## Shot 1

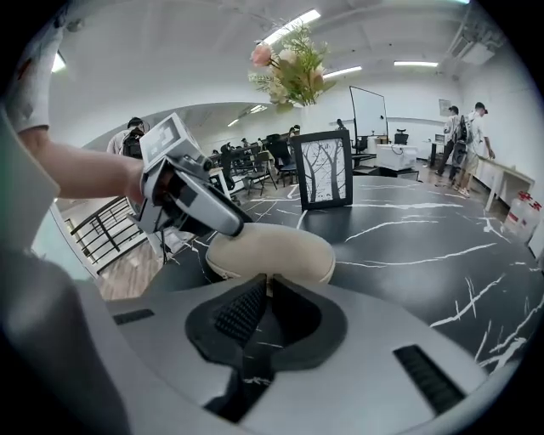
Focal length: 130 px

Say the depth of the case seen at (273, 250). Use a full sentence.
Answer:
The camera sees the case seen at (273, 250) at a depth of 12.5 cm.
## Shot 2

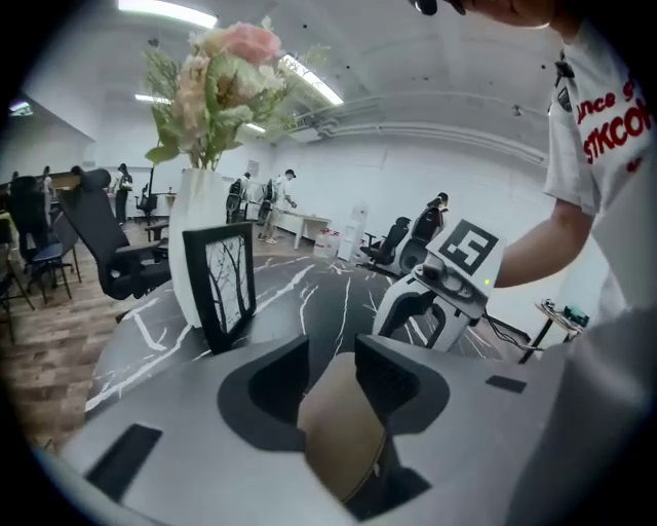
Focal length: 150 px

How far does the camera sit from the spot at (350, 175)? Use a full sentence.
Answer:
The camera is separated from the spot at (350, 175) by 331.8 cm.
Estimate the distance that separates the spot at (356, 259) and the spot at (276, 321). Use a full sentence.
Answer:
The distance from the spot at (356, 259) to the spot at (276, 321) is 299.6 cm.
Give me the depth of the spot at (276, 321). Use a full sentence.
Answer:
Relative to the camera, the spot at (276, 321) sits at a depth of 24.4 cm.
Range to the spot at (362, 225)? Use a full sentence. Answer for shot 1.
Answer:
The depth of the spot at (362, 225) is 19.2 cm.
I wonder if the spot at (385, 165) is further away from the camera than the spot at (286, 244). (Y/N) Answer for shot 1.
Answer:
Y
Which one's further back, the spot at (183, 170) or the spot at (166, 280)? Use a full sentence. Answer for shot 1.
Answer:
Comparing the spot at (166, 280) and the spot at (183, 170), the more distant object is the spot at (166, 280).
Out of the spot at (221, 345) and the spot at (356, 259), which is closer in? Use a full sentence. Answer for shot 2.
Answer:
In the comparison between the spot at (221, 345) and the spot at (356, 259), the closer to the camera is the spot at (221, 345).
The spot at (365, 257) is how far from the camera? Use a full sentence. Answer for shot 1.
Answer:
By my estimate, the spot at (365, 257) is 14.2 cm from the camera.
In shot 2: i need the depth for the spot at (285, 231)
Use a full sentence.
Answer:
From the lens, the spot at (285, 231) is about 454.3 cm away.
